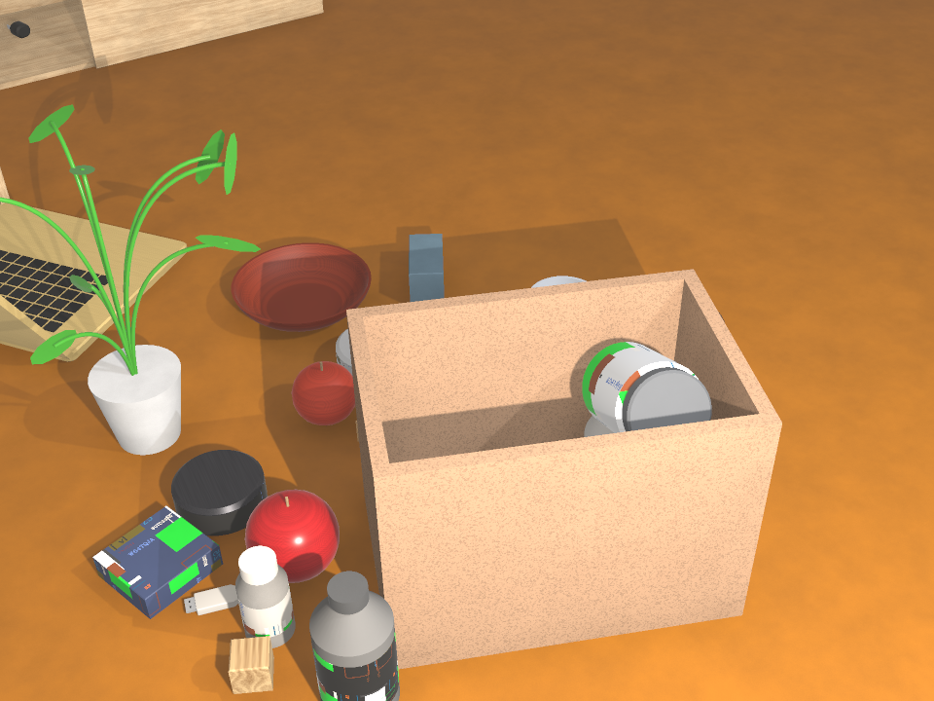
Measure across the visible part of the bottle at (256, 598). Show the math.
Real size ≈ 4.1 cm
Opposite edges: (238, 602), (289, 592)
Apparent size = √((289 - 238)² + (602 - 592)²) = 52 px
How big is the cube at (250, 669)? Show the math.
Real size ≈ 4.3 cm
Opposite edges: (248, 637), (253, 692)
Apparent size = √((253 - 248)² + (692 - 637)²) = 55 px
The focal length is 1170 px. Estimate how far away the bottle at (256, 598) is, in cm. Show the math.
Distance from the camera = focal length × real size / apparent size = 1170 × 4.1 / 52 = 92.2 cm
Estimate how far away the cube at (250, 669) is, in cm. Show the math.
Distance from the camera = focal length × real size / apparent size = 1170 × 4.3 / 55 = 91.5 cm
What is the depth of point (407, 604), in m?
0.905
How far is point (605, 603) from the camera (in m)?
0.948
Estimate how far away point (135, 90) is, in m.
1.781
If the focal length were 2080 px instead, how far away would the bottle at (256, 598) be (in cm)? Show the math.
Distance from the camera = focal length × real size / apparent size = 2080 × 4.1 / 52 = 164.0 cm
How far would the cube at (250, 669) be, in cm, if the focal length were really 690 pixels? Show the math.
Distance from the camera = focal length × real size / apparent size = 690 × 4.3 / 55 = 53.9 cm
